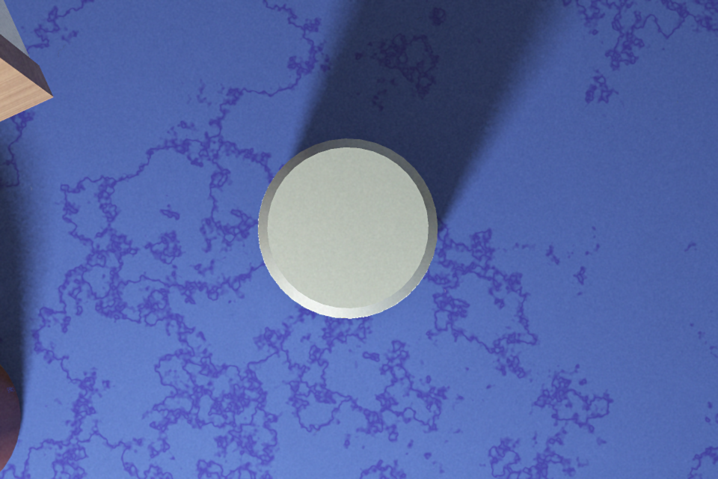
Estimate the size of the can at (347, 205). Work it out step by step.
Actual span ~ 7.3 cm
Edges: (347, 138), (347, 317)
Span in the image = 317 - 138 = 179 px
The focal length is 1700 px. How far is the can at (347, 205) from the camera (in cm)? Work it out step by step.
Distance from the camera = focal length * actual span / span in the image = 1700 * 7.3 / 179 = 69.3 cm
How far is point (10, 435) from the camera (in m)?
0.77
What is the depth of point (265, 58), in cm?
81.0
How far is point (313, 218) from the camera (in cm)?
69.8
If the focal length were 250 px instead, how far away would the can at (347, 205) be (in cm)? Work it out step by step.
Distance from the camera = focal length * actual span / span in the image = 250 * 7.3 / 179 = 10.2 cm
